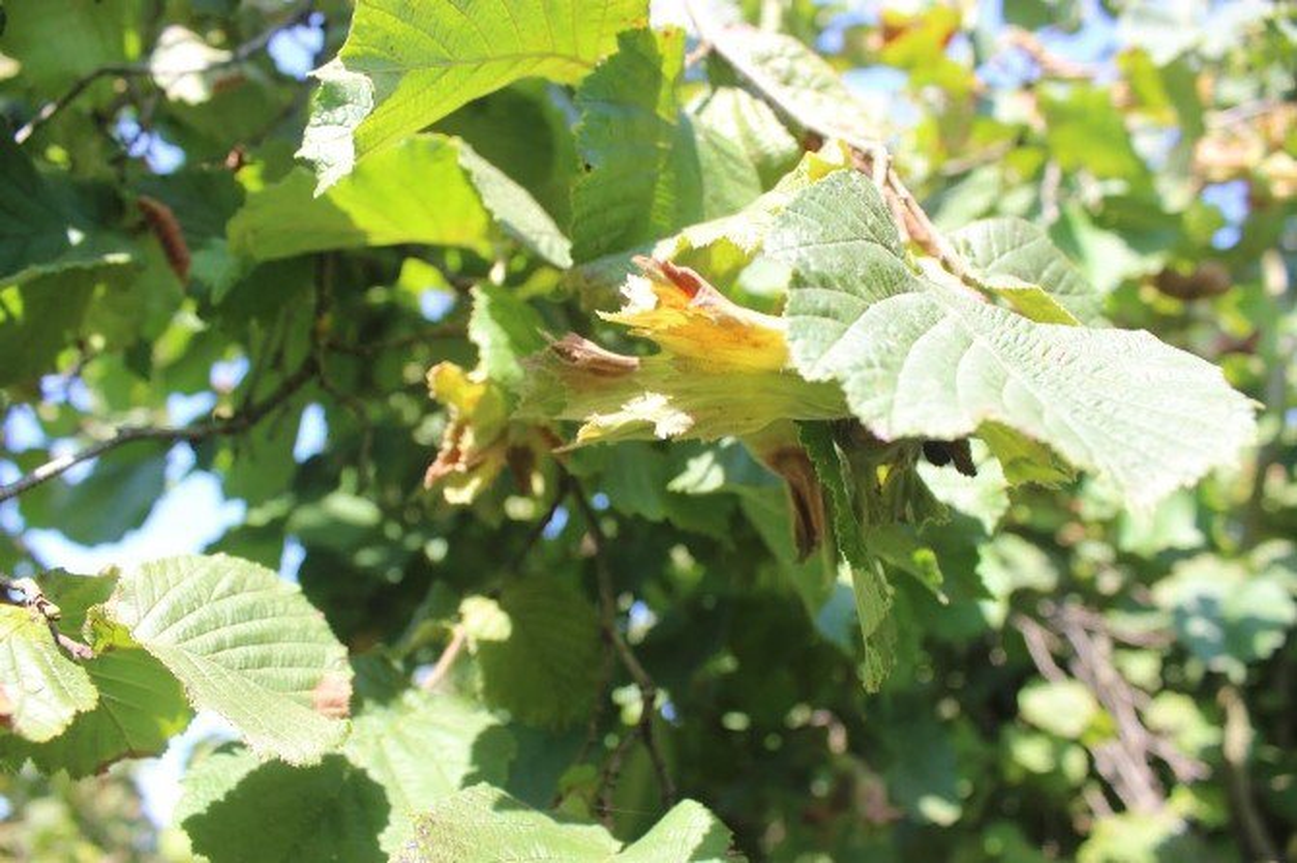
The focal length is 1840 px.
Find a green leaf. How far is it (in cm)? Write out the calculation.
Position in the image: (990, 358)
Edges: (765, 250), (1234, 459)
Size in the image = √((1234 − 765)² + (459 − 250)²) = 513 px
Real size ≈ 10.0 cm
Depth = focal length × real size ÷ size in the image = 1840 × 10.0 ÷ 513 = 35.9 cm
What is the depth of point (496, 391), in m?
0.51
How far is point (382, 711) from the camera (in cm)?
52.1
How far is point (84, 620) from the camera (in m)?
0.42
